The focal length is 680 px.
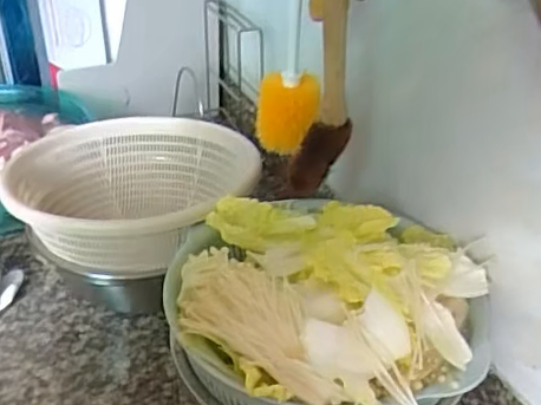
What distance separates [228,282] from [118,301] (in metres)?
0.253

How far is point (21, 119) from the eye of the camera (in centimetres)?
95.2

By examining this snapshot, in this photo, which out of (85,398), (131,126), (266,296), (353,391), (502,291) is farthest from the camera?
(131,126)

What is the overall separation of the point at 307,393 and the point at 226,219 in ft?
0.751

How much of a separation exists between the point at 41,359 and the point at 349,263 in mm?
344

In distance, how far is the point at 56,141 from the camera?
0.805m

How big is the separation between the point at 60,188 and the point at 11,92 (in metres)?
0.279

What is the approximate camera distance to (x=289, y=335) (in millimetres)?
471

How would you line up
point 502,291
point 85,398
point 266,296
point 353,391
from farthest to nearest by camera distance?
point 85,398, point 502,291, point 266,296, point 353,391

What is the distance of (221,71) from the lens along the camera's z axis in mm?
1023

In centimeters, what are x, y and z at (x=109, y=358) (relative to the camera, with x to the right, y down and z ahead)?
(-16.3, 15.7, 67.9)

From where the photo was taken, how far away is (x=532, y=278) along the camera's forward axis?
528 millimetres

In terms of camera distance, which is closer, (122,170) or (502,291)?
(502,291)

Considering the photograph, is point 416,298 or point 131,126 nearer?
point 416,298

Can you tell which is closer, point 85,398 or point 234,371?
point 234,371

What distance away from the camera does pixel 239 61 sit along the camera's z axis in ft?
3.180

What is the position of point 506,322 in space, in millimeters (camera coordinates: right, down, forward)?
(195, 100, 554)

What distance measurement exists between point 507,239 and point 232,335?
24.3 centimetres

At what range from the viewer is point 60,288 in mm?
756

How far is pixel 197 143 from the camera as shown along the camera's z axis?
83.3 cm

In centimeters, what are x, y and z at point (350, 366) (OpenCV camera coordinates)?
(5.6, 11.5, 46.9)

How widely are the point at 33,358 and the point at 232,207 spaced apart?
255mm

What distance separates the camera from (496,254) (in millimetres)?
562
